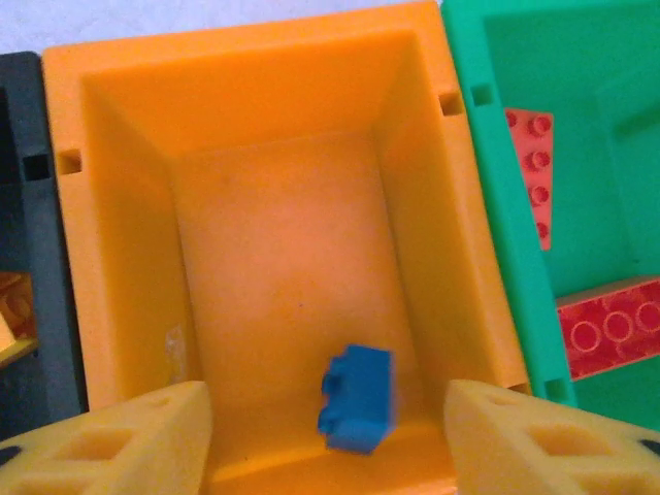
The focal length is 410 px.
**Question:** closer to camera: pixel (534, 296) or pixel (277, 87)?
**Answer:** pixel (534, 296)

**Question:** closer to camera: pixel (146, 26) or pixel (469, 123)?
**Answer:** pixel (469, 123)

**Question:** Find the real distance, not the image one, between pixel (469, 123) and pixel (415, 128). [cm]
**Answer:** approx. 2 cm

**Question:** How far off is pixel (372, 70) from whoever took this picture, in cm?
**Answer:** approx. 14 cm

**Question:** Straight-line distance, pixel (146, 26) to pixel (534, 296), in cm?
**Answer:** approx. 21 cm

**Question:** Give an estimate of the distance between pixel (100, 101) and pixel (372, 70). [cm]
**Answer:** approx. 9 cm

